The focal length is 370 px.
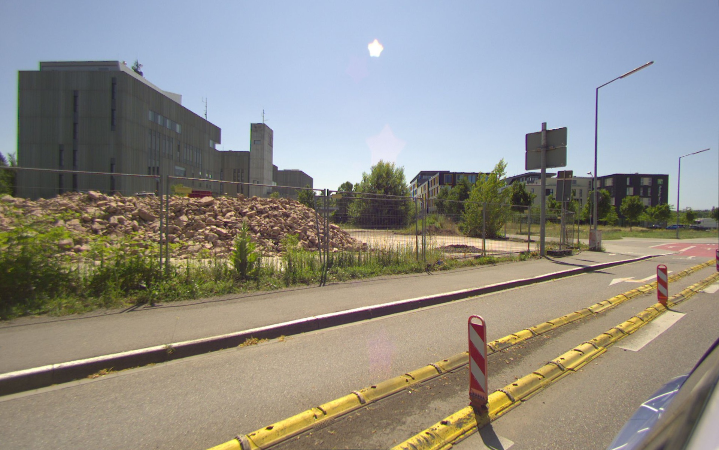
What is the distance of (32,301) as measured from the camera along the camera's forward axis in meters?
5.30

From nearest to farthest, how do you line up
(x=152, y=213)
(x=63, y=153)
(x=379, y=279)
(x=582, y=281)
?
1. (x=379, y=279)
2. (x=582, y=281)
3. (x=152, y=213)
4. (x=63, y=153)

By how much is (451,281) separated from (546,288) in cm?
215

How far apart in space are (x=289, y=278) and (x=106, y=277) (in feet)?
10.4

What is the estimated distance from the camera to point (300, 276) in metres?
7.86

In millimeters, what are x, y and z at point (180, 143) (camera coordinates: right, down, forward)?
(-36767, -15595, 78515)

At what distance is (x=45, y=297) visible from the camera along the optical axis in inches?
209

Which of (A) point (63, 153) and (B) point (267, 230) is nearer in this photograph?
(B) point (267, 230)

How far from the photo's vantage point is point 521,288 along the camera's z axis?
8.69 meters

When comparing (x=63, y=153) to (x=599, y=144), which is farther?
(x=63, y=153)

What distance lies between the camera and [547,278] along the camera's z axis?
10.1 m

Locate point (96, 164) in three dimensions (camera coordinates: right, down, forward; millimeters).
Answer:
(-42111, -8723, 60499)

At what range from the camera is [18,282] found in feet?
17.3

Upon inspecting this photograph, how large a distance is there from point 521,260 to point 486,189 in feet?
63.0

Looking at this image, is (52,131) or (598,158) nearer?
(598,158)

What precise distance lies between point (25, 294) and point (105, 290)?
0.98 meters

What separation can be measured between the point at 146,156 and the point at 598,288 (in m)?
73.6

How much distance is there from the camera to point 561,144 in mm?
14354

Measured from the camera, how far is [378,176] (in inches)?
1893

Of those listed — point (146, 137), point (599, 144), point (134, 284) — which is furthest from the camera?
point (146, 137)

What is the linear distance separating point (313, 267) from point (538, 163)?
11267 mm

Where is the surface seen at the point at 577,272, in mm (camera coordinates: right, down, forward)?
(6825, 1521, 11402)

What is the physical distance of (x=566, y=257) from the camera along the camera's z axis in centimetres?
1443
